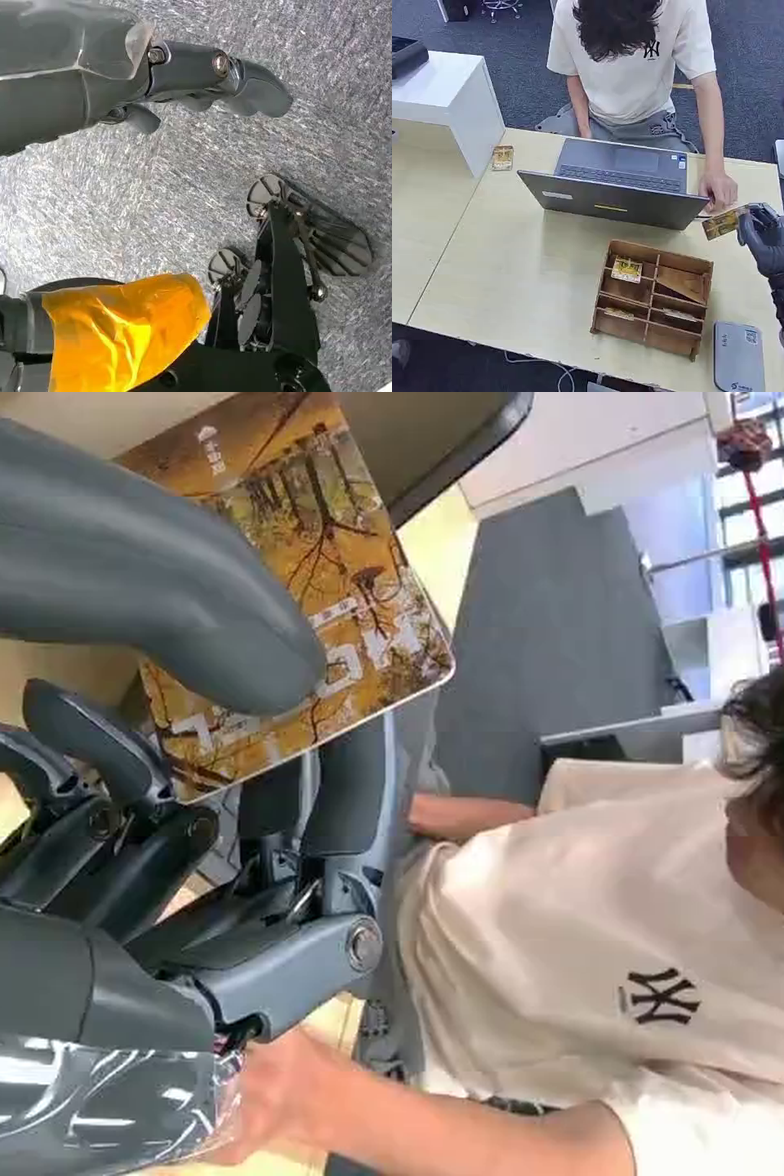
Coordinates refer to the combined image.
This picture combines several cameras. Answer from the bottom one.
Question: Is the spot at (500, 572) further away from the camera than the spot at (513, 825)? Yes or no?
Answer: yes

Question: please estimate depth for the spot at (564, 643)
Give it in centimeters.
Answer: 354.1 cm

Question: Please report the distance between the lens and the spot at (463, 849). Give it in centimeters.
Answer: 88.9 cm

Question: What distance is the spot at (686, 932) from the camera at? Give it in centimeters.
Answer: 71.7 cm

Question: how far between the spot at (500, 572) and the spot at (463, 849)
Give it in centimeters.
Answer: 229.7 cm

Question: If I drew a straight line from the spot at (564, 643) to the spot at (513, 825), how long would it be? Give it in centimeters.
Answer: 280.8 cm

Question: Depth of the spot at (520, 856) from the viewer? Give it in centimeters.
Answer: 86.8 cm

